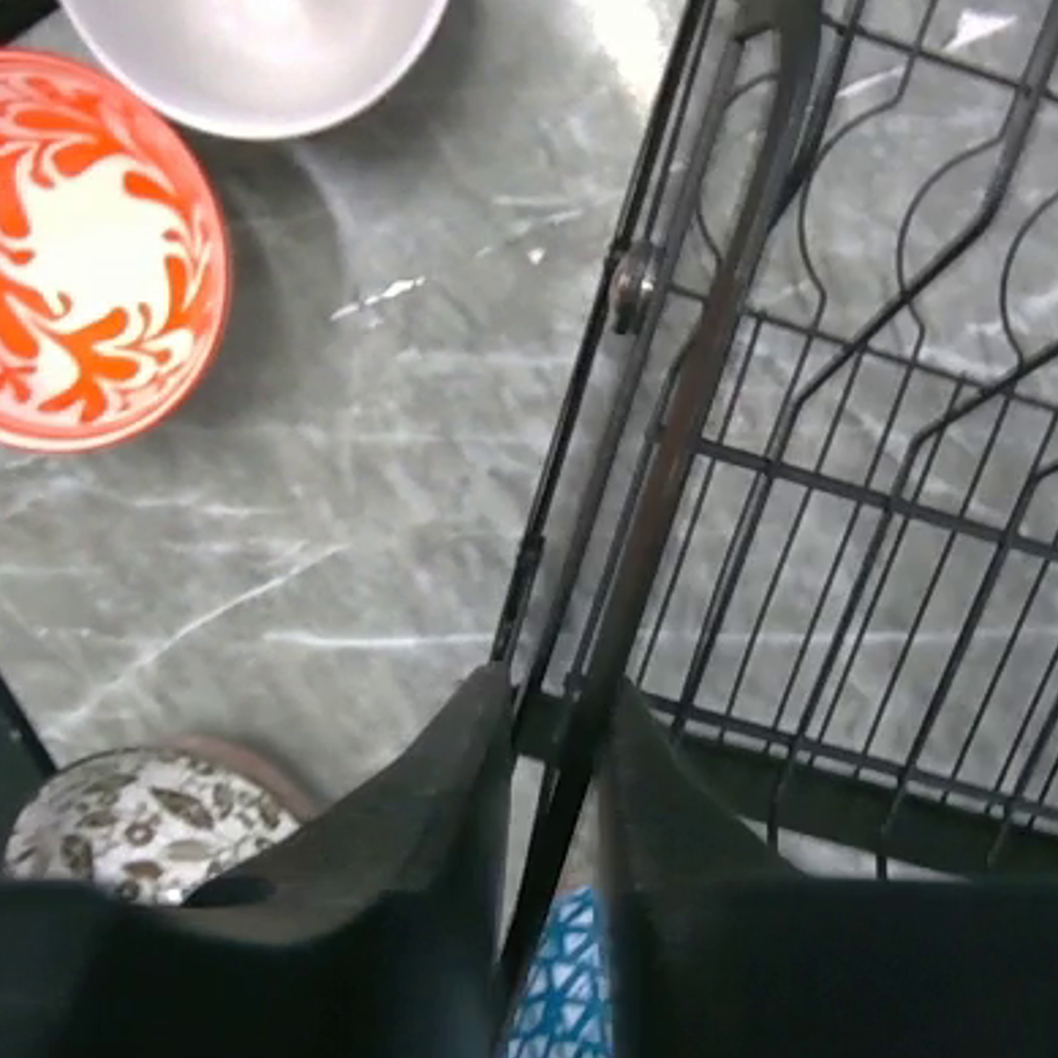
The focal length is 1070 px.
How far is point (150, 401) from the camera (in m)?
0.333
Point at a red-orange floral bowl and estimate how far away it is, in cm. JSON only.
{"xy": [36, 229], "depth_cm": 35.2}
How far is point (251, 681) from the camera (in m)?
0.414
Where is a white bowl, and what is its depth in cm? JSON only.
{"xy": [254, 25], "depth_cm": 34.7}
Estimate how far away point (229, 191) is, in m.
0.364
